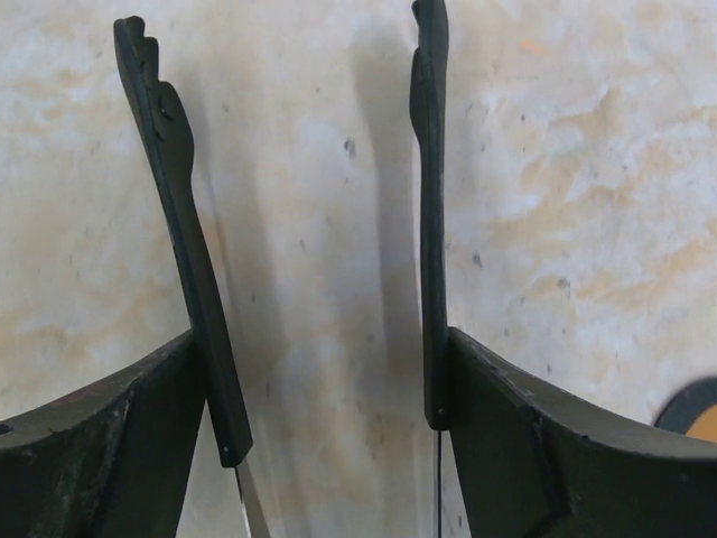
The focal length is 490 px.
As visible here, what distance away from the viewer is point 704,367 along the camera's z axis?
0.160 metres

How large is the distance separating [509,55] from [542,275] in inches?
3.09

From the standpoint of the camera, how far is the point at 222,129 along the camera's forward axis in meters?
0.162

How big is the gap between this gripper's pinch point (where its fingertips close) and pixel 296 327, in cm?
1.1

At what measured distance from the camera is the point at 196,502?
14.3 centimetres

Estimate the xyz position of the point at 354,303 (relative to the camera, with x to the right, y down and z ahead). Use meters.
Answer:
(-0.001, 0.011, 0.156)

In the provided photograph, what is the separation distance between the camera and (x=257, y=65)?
0.544 feet

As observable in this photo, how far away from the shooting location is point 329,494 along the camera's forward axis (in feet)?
0.480

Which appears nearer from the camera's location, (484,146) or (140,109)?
(140,109)

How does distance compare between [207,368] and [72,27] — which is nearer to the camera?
[207,368]

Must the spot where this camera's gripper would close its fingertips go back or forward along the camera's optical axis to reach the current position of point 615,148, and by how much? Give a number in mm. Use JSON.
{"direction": "forward", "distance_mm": 21}

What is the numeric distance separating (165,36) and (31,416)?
0.136 m

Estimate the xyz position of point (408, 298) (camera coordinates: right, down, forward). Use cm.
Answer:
(1.6, 1.0, 15.7)

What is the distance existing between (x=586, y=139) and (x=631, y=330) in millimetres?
66

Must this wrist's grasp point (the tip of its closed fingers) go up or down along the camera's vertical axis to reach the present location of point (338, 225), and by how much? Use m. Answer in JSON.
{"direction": "up", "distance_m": 0.036}

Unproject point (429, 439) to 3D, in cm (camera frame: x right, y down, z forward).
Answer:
(2.2, 5.3, 15.1)

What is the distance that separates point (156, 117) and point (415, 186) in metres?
0.084

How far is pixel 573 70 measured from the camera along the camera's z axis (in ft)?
0.568

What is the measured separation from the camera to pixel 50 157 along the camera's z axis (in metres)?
0.156

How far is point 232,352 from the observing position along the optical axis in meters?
0.150

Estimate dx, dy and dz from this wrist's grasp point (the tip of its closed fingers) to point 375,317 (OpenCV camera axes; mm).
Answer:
(16, -6, 7)

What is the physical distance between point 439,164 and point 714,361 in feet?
0.360

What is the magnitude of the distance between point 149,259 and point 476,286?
106mm

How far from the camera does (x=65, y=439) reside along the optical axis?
68mm
